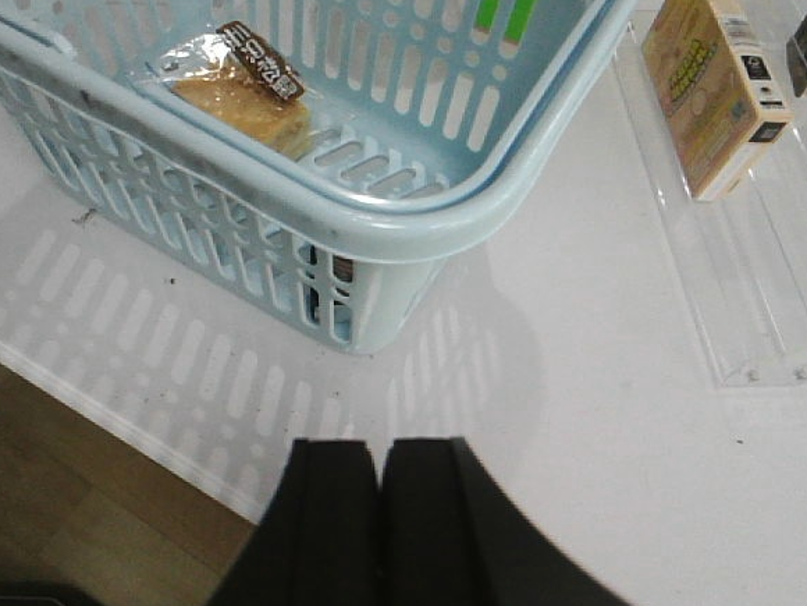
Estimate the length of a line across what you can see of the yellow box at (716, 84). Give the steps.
Actual span ≈ 8.9 cm
Edge pixels: (659, 105), (772, 65)
Span in pixels = √((772 − 659)² + (105 − 65)²) = 120 px
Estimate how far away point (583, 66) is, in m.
0.282
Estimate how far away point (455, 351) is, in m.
0.423
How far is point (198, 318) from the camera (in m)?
0.418
